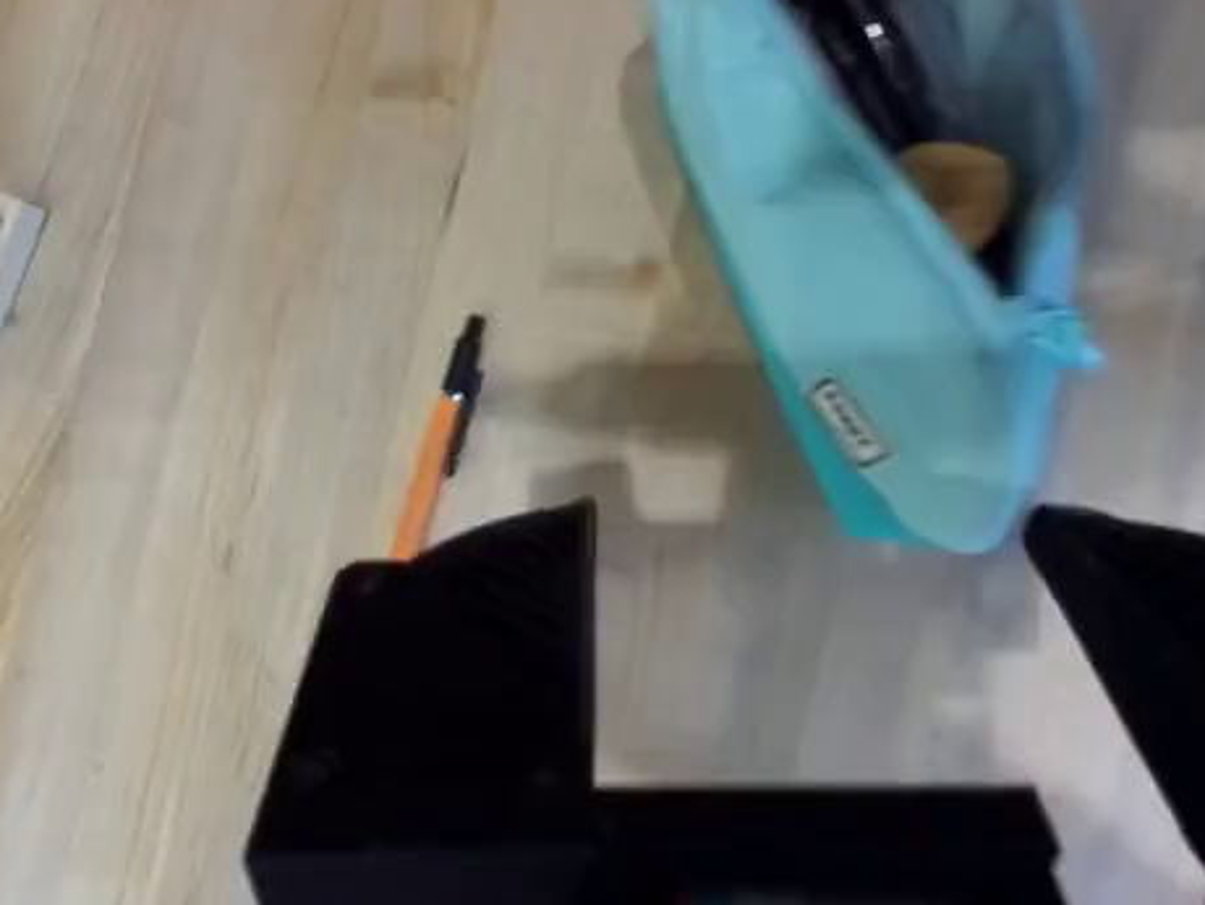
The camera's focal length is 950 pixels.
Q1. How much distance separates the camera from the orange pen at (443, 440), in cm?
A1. Roughly 37 centimetres.

